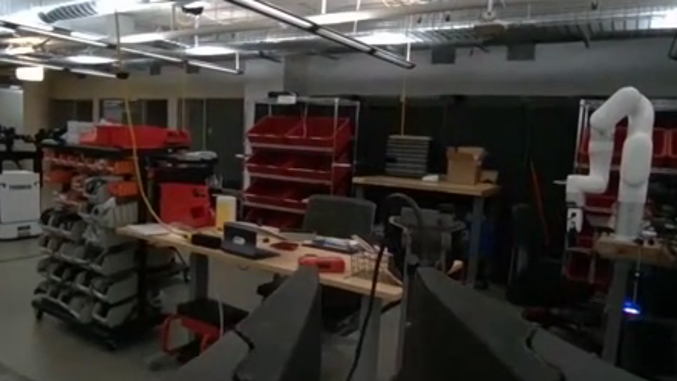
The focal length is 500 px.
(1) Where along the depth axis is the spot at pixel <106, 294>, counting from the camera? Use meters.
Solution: 2.95
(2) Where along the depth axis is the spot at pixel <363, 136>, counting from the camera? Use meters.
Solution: 5.26
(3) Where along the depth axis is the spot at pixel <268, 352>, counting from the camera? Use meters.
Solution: 0.07
